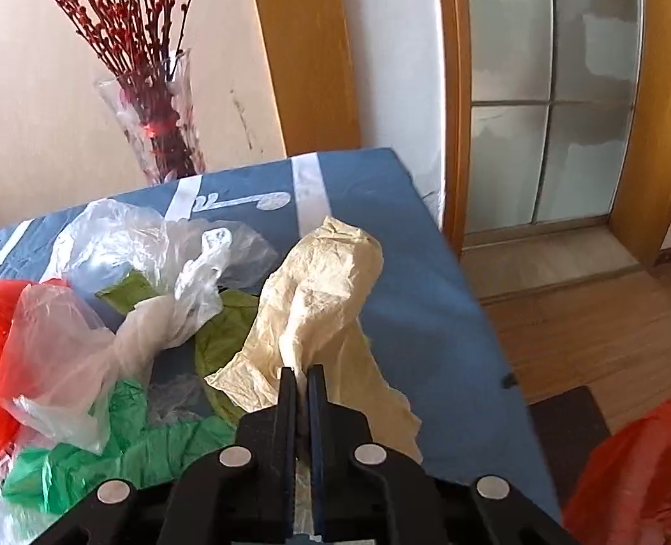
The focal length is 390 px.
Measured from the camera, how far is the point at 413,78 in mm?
748

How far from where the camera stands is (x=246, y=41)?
0.65 metres

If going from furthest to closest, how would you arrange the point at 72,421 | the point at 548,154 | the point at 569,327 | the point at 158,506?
the point at 548,154 > the point at 569,327 > the point at 72,421 > the point at 158,506

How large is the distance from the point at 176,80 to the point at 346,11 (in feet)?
1.35

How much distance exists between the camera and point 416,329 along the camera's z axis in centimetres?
22.9

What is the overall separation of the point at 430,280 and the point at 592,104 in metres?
1.36

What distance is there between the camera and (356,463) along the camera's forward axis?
76mm

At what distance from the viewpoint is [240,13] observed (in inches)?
24.15

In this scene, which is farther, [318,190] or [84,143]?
[84,143]

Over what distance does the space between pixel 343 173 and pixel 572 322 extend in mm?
1107

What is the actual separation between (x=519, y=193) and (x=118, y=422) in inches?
57.32

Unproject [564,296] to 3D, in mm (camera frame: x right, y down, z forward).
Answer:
(806, 80, 1213)

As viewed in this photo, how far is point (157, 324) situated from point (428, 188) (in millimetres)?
826

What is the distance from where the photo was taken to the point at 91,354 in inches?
7.61

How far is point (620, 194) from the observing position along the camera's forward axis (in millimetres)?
1316

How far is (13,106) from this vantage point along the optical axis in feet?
2.02

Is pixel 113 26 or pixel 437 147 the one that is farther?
pixel 437 147

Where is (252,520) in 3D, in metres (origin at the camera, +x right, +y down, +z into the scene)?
(-0.015, 0.047, 0.063)

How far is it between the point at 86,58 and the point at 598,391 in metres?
1.54

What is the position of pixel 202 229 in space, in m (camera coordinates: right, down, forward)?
(-0.087, -0.028, 0.247)

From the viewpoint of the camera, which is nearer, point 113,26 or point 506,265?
point 113,26

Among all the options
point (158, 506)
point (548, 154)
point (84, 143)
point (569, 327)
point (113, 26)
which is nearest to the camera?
point (158, 506)

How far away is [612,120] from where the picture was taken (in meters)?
1.14
